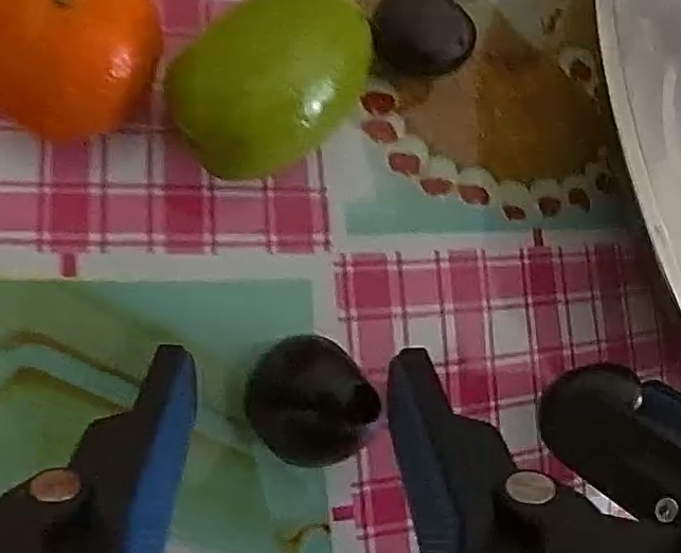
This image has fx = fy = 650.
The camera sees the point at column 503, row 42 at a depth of 185 millimeters.
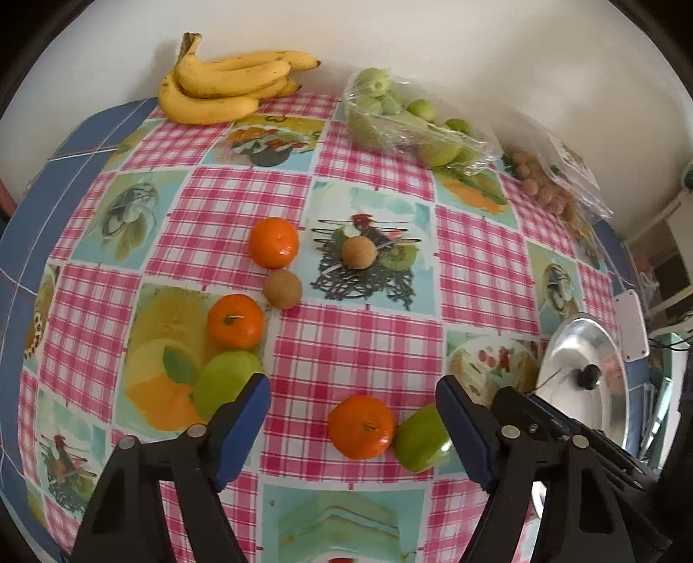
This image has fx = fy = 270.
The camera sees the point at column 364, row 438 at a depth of 134 millimeters.
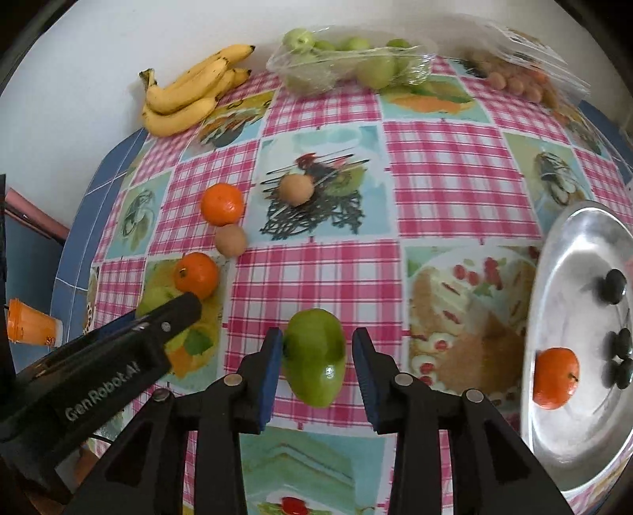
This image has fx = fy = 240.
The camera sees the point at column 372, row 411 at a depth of 71 millimeters.
